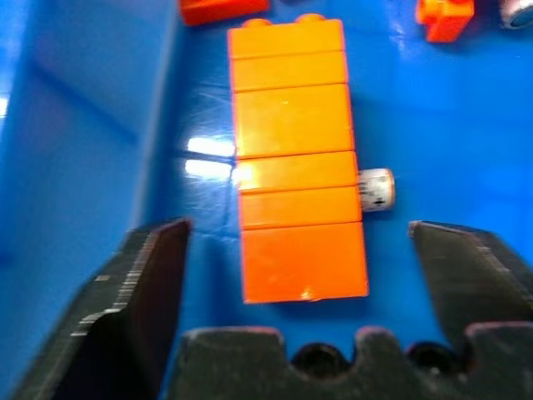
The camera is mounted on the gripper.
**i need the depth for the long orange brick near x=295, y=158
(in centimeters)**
9.3 cm

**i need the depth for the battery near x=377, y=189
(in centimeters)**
10.6 cm

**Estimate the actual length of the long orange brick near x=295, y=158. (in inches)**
1.2 in

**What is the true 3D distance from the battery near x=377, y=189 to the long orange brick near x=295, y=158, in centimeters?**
2.8 cm

